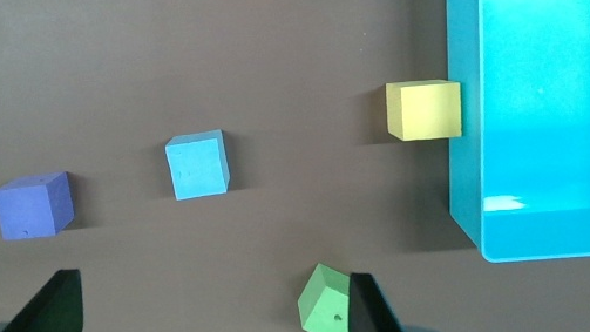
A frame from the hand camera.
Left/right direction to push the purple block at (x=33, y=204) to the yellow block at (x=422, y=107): right.
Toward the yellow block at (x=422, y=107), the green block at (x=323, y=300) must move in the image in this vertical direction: up.
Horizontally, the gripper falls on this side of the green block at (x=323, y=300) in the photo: left
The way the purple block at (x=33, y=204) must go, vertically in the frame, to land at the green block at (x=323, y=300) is down.
